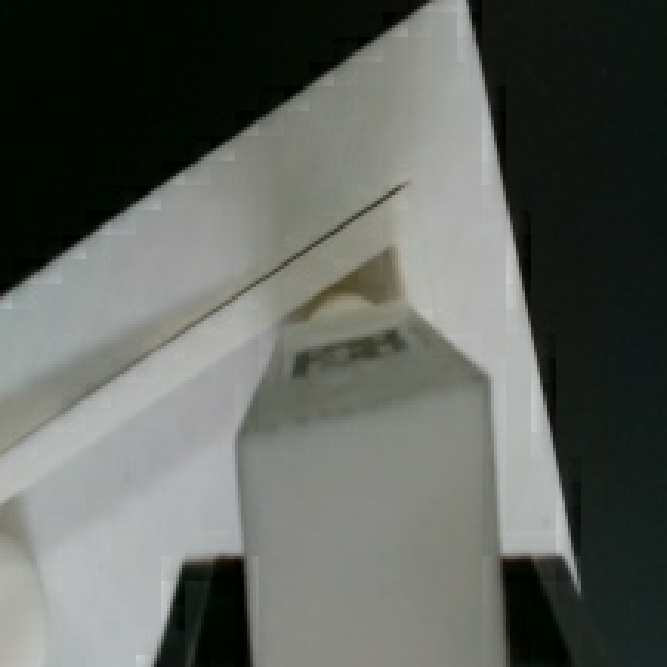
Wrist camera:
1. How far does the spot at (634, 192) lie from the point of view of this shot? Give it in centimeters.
It's roughly 14.3 centimeters from the lens.
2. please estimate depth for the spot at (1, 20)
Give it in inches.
Its depth is about 5.7 inches.
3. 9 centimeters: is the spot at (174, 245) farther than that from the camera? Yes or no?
Yes
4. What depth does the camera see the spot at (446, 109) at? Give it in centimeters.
Approximately 11.7 centimeters.
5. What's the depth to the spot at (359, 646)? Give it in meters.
About 0.061 meters from the camera.
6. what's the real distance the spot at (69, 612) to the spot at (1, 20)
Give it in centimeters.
Just about 10.4 centimeters.
